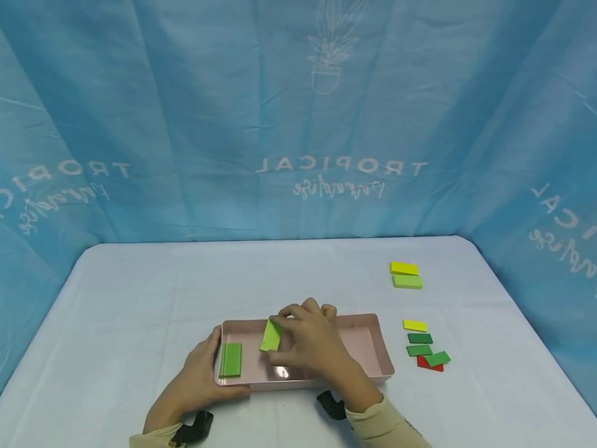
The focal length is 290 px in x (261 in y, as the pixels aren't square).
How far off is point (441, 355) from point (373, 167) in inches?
17.08

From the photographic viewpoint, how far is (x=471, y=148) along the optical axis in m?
0.63

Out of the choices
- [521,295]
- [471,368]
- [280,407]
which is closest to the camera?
[280,407]

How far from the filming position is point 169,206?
26.14 inches

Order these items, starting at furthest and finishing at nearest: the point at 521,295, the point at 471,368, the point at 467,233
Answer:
the point at 467,233
the point at 521,295
the point at 471,368

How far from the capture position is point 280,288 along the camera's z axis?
2.146 feet

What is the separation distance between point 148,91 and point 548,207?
0.76m

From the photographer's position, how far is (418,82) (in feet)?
1.72

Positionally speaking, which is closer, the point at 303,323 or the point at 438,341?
the point at 303,323

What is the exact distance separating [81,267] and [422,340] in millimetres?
767

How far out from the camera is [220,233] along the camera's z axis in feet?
2.43

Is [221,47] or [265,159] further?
[265,159]

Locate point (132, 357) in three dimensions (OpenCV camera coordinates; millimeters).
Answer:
(-310, 276, 534)

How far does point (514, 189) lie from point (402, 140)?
0.963 feet

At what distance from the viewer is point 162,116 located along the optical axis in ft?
1.69

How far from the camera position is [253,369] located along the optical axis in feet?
1.75

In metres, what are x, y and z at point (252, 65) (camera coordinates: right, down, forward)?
(-0.076, -0.289, 0.479)

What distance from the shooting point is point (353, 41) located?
19.31 inches

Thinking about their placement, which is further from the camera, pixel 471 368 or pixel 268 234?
pixel 268 234

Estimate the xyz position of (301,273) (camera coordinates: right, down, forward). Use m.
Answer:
(0.006, 0.128, 0.688)

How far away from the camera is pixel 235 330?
0.57 metres

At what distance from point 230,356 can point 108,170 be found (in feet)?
1.53

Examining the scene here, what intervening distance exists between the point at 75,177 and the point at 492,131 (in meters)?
0.85
